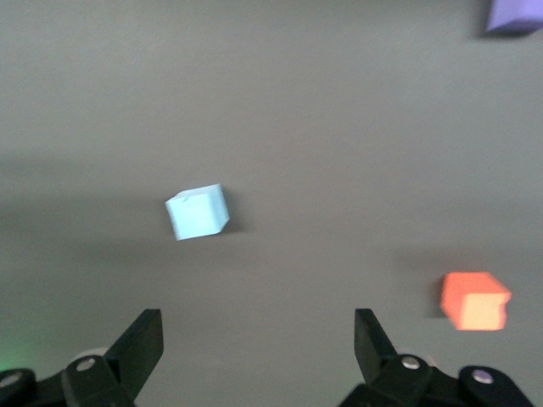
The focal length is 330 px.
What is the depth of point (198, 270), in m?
0.548
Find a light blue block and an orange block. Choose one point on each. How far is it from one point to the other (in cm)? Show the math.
Light blue block: pixel (198, 212), depth ≈ 45.6 cm
Orange block: pixel (473, 297), depth ≈ 47.3 cm
Gap across the image ≈ 41.4 cm
Depth gap = 47.3 - 45.6 = 1.7 cm
Total distance = √(gap across the image² + depth gap²) = √(41.4² + 1.7²) = 41.4 cm
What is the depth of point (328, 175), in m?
0.492
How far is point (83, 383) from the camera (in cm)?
9.7
